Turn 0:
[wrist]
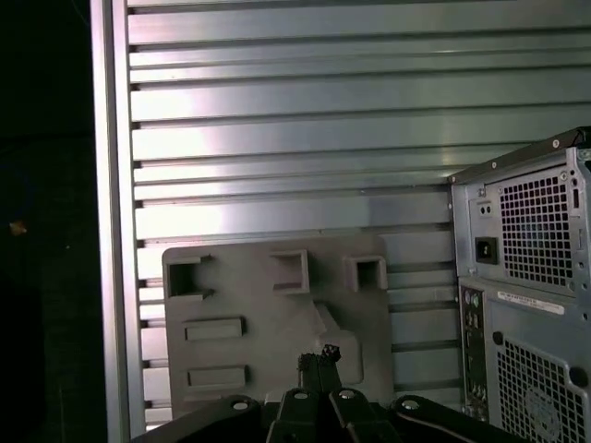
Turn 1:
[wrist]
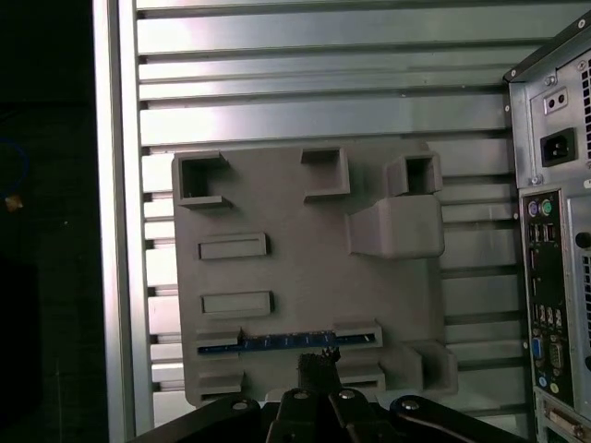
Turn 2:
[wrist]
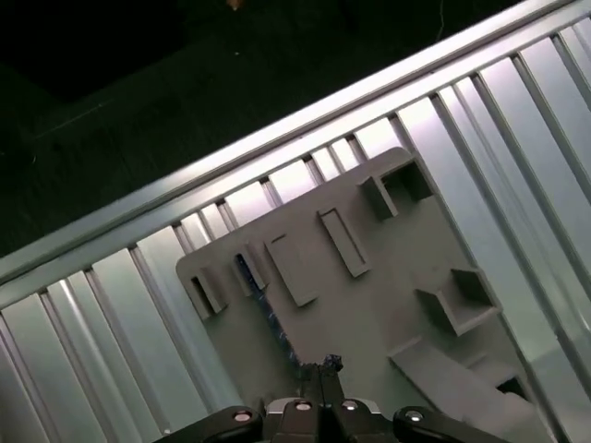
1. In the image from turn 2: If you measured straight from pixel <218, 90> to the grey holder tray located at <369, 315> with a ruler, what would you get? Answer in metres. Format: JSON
{"value_m": 1.014}
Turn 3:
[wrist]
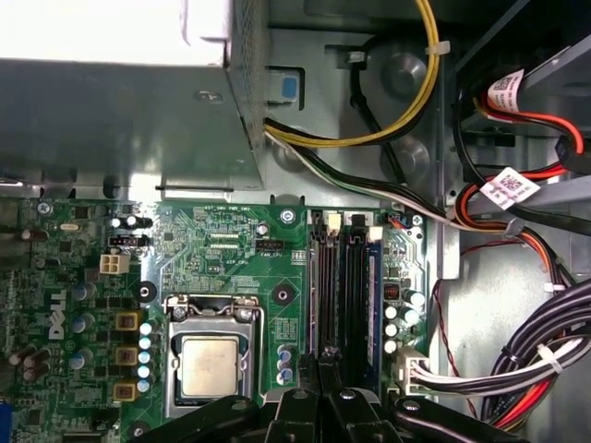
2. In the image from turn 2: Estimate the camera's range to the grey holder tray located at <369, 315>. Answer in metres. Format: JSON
{"value_m": 0.287}
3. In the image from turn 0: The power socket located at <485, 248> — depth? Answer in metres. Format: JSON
{"value_m": 0.332}
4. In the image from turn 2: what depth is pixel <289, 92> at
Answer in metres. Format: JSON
{"value_m": 1.131}
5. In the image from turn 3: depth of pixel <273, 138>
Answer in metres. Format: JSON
{"value_m": 0.195}
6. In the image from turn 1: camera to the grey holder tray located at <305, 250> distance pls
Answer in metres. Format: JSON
{"value_m": 0.302}
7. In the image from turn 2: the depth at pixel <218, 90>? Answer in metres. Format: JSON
{"value_m": 1.126}
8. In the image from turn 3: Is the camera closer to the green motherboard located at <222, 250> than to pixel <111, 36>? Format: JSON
{"value": false}
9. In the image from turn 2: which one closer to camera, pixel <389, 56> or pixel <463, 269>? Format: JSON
{"value": "pixel <463, 269>"}
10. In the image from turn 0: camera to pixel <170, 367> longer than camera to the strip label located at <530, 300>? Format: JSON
{"value": true}
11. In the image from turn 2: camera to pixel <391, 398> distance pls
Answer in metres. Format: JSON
{"value_m": 0.285}
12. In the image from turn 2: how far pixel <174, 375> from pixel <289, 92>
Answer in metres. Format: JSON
{"value_m": 1.000}
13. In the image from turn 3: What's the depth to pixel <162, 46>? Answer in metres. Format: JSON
{"value_m": 0.062}
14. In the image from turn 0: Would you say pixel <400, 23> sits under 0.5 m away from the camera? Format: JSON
{"value": true}
